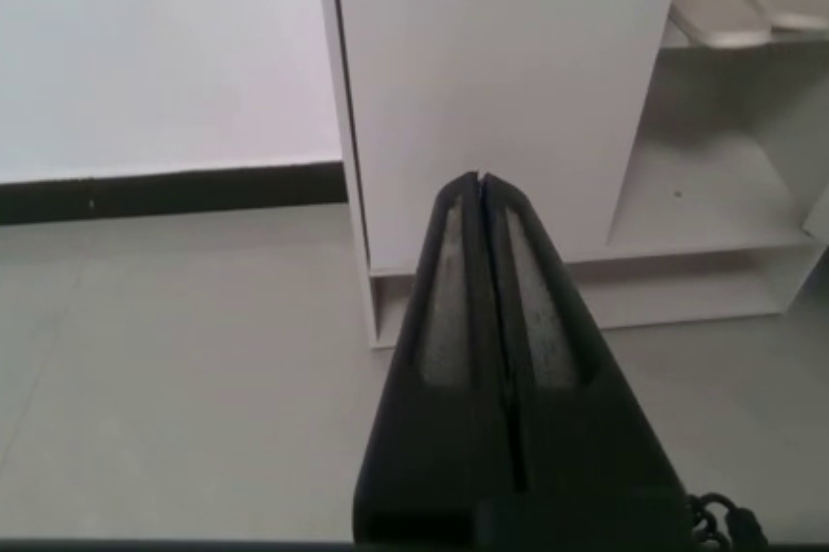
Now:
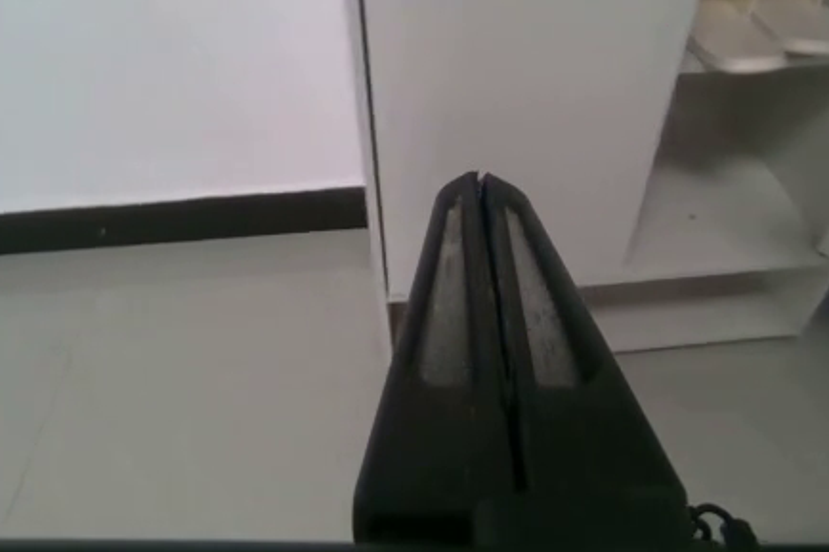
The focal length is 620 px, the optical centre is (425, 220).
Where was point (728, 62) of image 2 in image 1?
[714, 36]
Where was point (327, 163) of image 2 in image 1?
[308, 138]
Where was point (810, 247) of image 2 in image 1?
[796, 225]
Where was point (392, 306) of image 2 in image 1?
[375, 281]
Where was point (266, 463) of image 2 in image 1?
[250, 433]
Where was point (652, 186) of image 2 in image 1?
[634, 163]
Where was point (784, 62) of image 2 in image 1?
[770, 37]
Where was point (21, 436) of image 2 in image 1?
[10, 405]
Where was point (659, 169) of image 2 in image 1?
[643, 145]
